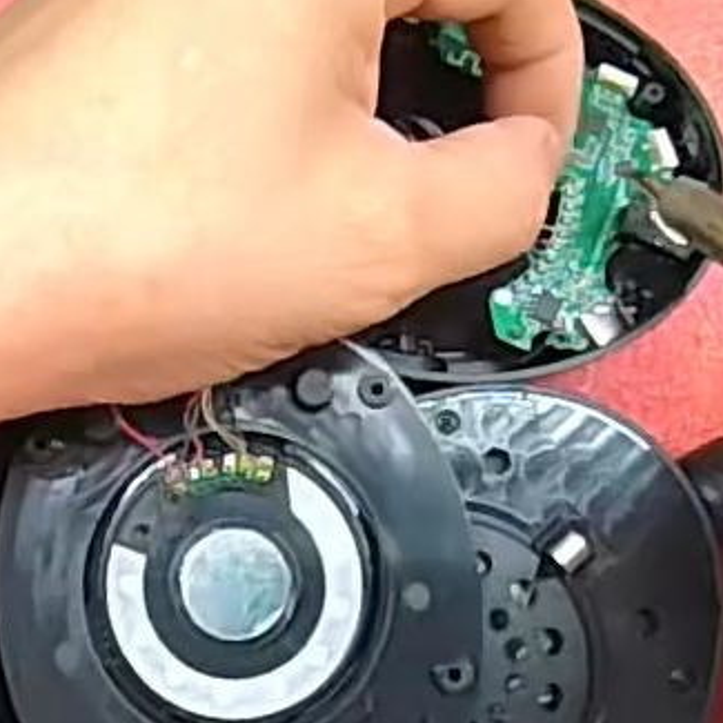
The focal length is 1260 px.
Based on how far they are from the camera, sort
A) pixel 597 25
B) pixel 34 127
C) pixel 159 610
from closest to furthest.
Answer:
1. pixel 34 127
2. pixel 159 610
3. pixel 597 25

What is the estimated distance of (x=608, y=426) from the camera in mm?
205

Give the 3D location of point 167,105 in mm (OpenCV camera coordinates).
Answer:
(-23, -31, 149)

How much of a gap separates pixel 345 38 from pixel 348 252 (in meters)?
0.03

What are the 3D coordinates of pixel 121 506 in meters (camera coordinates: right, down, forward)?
(-0.036, 0.022, 0.188)

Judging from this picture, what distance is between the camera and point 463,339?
224 millimetres

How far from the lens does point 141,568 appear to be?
187 millimetres

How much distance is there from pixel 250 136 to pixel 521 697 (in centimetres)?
9.6

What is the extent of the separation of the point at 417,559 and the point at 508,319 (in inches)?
1.85

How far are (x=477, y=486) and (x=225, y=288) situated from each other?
6.5cm

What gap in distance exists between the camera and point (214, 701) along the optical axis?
0.607 ft

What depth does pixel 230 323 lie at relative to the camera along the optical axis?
0.16 m

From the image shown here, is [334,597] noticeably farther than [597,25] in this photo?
No

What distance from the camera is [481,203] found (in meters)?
0.18

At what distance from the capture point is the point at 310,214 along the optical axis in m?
0.16

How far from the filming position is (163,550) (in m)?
0.19

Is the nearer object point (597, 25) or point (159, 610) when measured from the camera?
point (159, 610)

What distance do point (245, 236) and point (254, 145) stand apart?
11mm

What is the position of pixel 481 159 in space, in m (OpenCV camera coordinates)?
(0.017, -0.029, 0.182)

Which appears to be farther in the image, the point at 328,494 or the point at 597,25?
the point at 597,25

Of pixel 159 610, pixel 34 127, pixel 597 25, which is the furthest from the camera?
pixel 597 25

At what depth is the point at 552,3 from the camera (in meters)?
0.19
